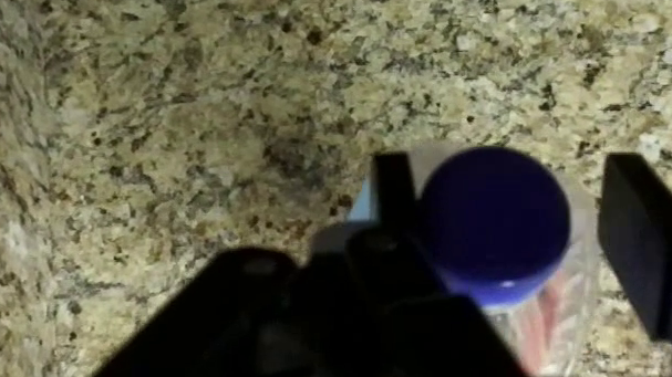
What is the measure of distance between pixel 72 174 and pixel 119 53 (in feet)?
0.20

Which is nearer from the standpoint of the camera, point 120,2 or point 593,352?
point 593,352

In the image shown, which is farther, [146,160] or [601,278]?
[146,160]

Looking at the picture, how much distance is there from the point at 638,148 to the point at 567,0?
7.7cm

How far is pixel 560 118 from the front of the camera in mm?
347

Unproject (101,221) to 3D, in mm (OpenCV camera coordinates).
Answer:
(-104, 14, 367)

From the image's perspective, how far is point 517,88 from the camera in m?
0.35

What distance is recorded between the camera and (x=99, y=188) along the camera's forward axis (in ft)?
1.22

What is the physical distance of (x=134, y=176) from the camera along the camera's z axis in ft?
1.22

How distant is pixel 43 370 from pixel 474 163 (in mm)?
243

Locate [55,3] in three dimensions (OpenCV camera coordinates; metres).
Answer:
(-0.139, -0.092, 0.404)

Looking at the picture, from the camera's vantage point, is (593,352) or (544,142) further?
(544,142)

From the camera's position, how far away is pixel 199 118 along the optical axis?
374 mm

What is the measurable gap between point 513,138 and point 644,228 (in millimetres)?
206

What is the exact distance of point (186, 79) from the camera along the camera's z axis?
38.1 cm

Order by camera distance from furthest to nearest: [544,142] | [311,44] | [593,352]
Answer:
[311,44]
[544,142]
[593,352]

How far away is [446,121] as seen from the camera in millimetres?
354

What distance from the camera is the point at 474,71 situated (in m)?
0.36

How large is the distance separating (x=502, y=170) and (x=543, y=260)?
0.064ft

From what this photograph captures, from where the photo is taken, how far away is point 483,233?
149 mm

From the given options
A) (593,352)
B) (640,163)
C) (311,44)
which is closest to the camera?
(640,163)

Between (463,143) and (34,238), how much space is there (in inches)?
7.38

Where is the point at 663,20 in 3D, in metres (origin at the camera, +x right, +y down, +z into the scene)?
(0.146, -0.075, 0.352)
